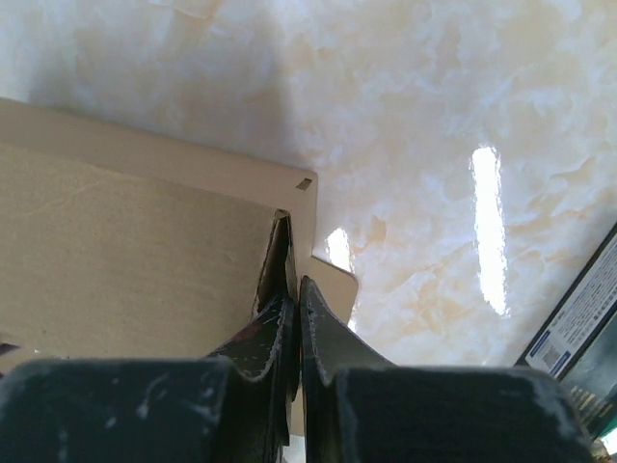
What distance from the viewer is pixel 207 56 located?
11.00 inches

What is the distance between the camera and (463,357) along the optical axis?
0.977 feet

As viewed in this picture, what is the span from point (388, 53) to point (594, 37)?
0.417 ft

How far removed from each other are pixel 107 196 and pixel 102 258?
0.019m

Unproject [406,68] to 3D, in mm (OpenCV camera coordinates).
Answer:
(67, -115, 258)

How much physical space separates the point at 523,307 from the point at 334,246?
0.490 ft

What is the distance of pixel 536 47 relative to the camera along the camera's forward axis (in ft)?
0.796

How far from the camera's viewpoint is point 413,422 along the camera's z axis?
0.101ft

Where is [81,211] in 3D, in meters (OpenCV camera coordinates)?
(-0.066, -0.007, 0.108)

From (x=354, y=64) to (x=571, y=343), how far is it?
238 millimetres

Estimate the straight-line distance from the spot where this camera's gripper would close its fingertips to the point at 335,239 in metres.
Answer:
0.148

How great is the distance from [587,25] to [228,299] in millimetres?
279

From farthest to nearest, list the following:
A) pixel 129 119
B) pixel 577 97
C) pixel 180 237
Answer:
pixel 129 119
pixel 577 97
pixel 180 237

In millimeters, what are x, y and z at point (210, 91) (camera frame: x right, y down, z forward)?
(-74, -109, 285)

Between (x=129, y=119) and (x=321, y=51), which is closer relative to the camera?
(x=321, y=51)

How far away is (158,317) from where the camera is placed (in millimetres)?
112

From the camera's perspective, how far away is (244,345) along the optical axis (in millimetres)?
83

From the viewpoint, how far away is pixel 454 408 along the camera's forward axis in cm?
3.1

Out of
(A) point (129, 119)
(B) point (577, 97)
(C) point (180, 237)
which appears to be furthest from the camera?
(A) point (129, 119)

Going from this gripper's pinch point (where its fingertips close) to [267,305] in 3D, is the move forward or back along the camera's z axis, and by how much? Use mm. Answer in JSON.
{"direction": "back", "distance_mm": 37}

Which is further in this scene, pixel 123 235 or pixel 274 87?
pixel 274 87

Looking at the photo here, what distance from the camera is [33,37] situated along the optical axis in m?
0.299

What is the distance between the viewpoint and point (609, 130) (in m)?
0.246

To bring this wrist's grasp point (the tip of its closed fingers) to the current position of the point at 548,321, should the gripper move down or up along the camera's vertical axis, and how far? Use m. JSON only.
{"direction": "down", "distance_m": 0.044}

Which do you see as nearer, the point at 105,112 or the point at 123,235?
the point at 123,235

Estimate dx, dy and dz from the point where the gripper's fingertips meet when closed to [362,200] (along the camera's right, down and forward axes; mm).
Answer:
(44, -46, 135)
